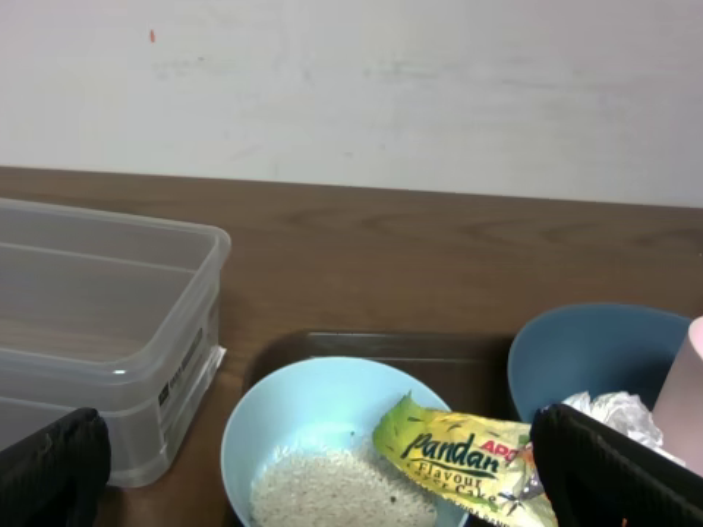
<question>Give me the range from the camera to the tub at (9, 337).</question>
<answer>roughly 13.0 inches</answer>
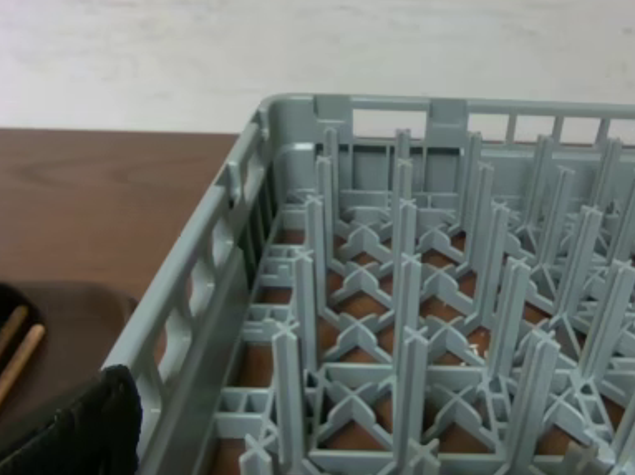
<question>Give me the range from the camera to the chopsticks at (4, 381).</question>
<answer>roughly 12.7 inches</answer>
